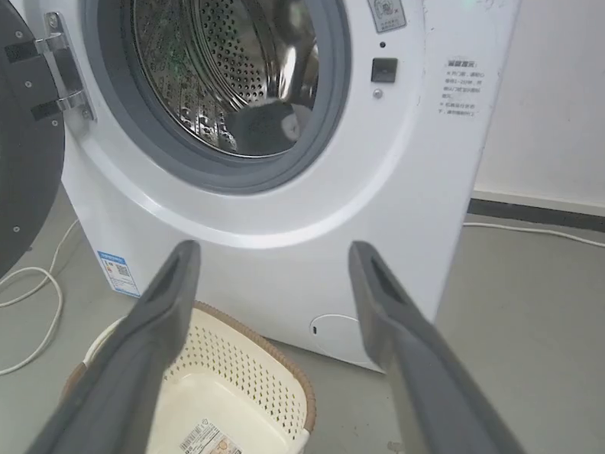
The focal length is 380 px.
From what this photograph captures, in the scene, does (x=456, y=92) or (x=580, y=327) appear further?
(x=580, y=327)

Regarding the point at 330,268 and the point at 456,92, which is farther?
the point at 330,268

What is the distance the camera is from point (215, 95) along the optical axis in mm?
665

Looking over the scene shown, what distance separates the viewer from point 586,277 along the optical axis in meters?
0.807

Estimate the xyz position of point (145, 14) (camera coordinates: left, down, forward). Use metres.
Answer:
(0.220, -0.299, 0.501)

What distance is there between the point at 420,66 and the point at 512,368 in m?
0.542

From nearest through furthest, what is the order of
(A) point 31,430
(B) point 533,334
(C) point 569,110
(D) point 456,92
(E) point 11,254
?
1. (D) point 456,92
2. (E) point 11,254
3. (A) point 31,430
4. (B) point 533,334
5. (C) point 569,110

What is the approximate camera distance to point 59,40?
0.447 meters

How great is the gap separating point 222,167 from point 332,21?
0.253 m

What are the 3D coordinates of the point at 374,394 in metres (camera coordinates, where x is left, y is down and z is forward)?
(-0.114, 0.271, 0.612)

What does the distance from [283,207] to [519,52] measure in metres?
0.622

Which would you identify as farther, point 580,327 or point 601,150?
point 601,150

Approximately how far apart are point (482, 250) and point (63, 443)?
942 millimetres

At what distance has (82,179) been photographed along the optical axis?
57.4 cm

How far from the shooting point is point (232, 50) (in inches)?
27.46

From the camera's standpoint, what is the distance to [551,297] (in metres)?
0.767

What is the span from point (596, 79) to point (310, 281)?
0.700m

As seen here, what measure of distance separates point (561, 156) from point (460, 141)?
65.0cm

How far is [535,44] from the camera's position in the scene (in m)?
0.762

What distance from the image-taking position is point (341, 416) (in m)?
0.583

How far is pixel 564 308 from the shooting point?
745mm

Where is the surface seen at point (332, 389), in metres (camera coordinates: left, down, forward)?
(-0.048, 0.267, 0.617)

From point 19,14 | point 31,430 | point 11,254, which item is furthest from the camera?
point 31,430
